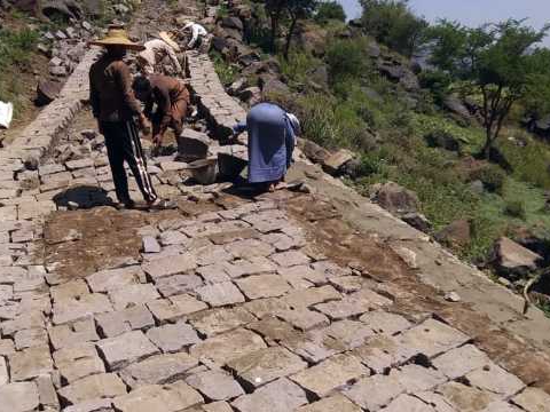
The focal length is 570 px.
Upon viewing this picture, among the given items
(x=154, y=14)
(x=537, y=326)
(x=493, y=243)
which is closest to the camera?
(x=537, y=326)

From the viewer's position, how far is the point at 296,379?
3.85m

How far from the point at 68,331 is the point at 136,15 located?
17141mm

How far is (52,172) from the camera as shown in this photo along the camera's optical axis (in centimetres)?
775

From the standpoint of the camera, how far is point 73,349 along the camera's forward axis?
405 centimetres

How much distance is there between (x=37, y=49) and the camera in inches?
542

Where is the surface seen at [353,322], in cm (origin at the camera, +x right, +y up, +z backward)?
(63, -94, -463)

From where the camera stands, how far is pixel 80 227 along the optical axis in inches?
240

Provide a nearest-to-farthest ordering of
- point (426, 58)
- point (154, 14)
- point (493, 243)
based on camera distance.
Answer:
point (493, 243) < point (154, 14) < point (426, 58)

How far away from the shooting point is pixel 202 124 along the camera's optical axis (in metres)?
9.99

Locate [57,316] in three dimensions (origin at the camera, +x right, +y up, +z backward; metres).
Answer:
(-1.74, -0.88, -4.47)

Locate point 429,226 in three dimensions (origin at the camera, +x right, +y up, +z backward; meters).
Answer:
(2.34, -0.31, -8.76)

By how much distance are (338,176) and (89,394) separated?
635 cm

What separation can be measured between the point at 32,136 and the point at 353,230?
5.53 m

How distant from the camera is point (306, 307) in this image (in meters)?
4.78

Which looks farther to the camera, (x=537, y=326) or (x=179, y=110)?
(x=179, y=110)

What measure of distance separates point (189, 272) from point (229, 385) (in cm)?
163

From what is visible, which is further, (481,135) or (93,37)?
(481,135)

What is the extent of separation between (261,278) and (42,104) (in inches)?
335

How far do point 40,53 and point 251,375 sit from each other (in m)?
12.5

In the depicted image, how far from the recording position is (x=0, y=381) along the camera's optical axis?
145 inches

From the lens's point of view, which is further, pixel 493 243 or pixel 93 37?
pixel 93 37

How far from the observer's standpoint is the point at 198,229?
6115 mm
